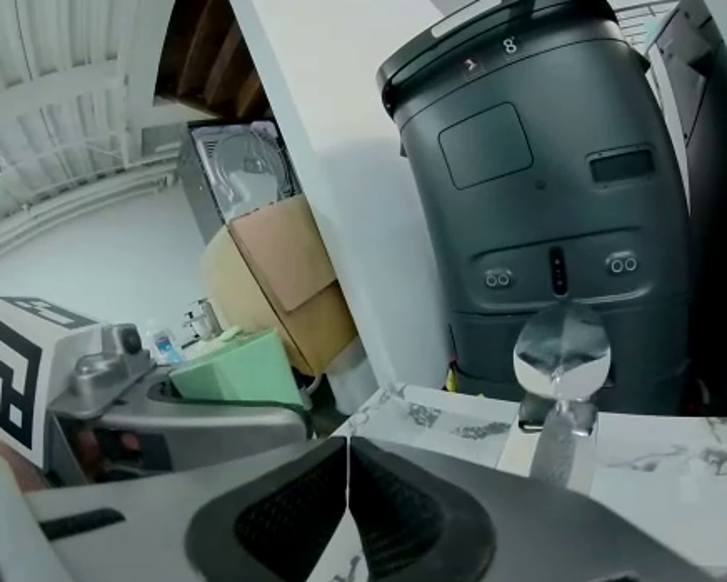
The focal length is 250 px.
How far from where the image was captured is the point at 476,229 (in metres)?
0.48

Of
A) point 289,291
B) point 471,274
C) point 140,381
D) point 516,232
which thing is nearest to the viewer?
point 140,381

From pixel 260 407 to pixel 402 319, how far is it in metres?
0.65

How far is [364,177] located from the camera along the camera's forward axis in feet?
2.18

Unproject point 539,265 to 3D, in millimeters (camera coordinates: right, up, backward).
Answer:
(324, 50, -418)

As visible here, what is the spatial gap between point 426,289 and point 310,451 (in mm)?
766

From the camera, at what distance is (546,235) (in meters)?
0.40

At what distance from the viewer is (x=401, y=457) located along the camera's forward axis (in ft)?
0.27

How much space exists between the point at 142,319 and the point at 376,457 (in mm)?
3300

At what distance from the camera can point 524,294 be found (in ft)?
1.49

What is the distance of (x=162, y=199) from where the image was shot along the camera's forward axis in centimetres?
248.9

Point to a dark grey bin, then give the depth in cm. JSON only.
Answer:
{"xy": [546, 165], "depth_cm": 35.4}

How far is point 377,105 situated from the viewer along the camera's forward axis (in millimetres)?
744

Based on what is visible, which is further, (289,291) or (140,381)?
(289,291)

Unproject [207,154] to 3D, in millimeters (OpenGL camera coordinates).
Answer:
(-838, 767, -1161)

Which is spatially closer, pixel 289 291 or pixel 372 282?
pixel 289 291

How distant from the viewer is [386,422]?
286 millimetres

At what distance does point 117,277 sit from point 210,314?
2420mm
